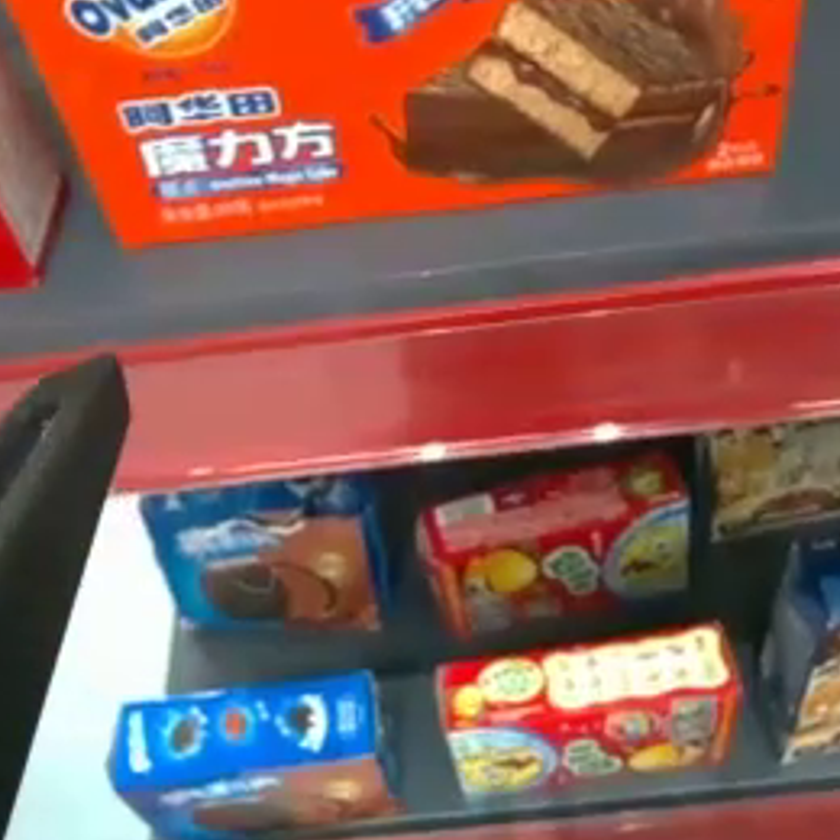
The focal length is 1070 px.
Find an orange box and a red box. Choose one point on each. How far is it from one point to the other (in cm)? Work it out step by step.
Orange box: at (347, 43), depth: about 24.8 cm
Red box: at (599, 709), depth: about 54.9 cm
Gap across the image: about 24.8 cm
Depth gap = 54.9 - 24.8 = 30.1 cm
Straight-line distance = sqrt(gap across the image^2 + depth gap^2) = sqrt(24.8^2 + 30.1^2) = 39.0 cm
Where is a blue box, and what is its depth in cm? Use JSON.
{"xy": [247, 760], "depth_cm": 54.8}
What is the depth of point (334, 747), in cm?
54.5
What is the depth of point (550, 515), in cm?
60.9
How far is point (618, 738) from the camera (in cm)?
56.7
